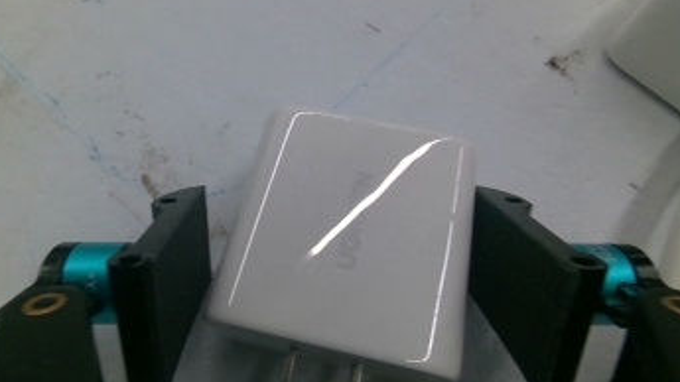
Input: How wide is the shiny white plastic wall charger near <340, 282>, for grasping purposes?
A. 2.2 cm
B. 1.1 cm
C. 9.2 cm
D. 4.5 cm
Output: D
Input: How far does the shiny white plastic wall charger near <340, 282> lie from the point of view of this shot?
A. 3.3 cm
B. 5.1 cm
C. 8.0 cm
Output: C
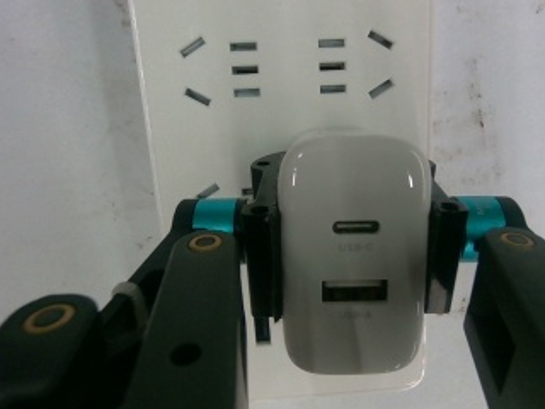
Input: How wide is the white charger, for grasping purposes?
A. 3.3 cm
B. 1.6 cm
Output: A
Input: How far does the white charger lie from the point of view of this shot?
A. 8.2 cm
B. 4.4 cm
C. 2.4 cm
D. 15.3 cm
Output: A
